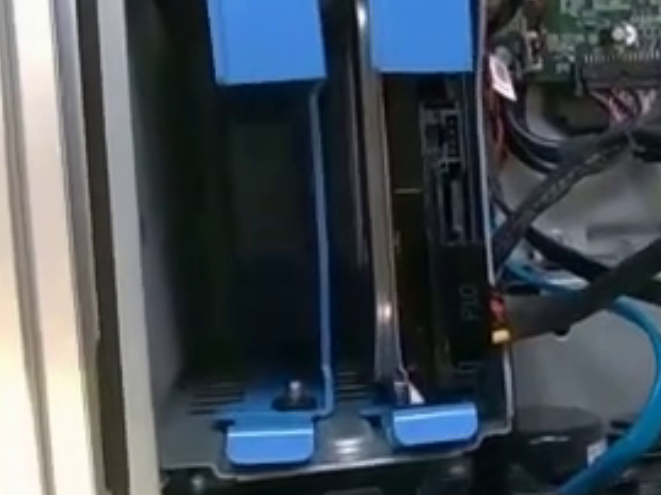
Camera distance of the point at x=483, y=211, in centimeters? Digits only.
19.2
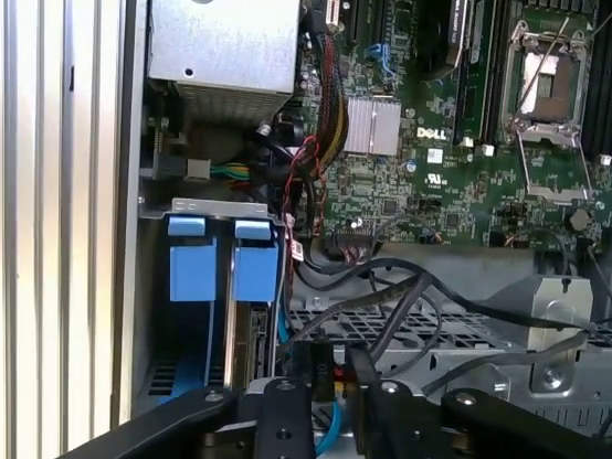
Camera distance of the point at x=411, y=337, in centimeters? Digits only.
31.9
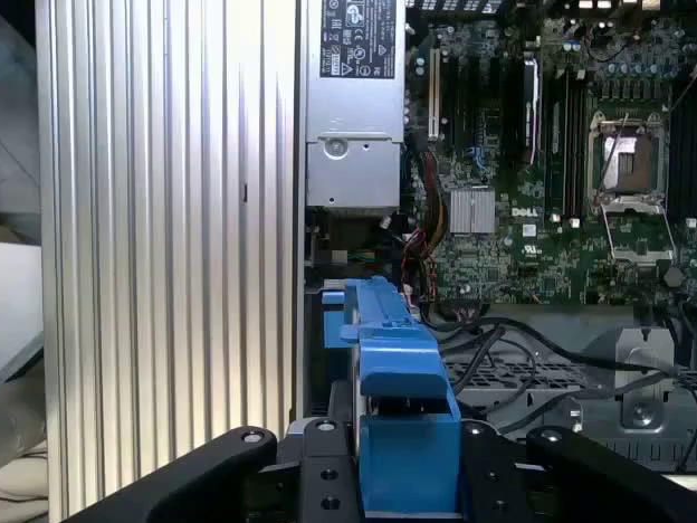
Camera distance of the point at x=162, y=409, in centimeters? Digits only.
46.4
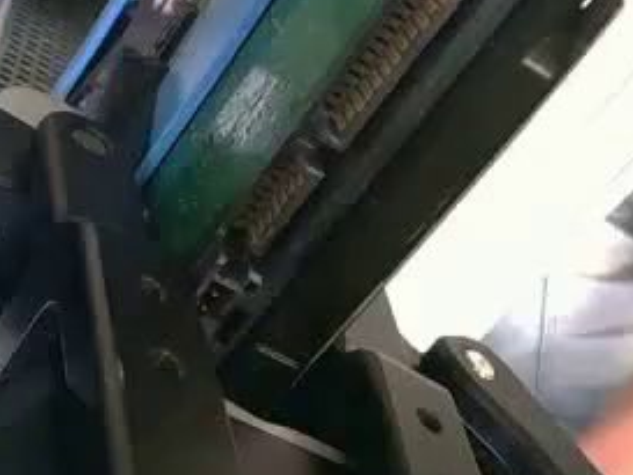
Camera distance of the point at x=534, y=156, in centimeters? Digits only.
53.5
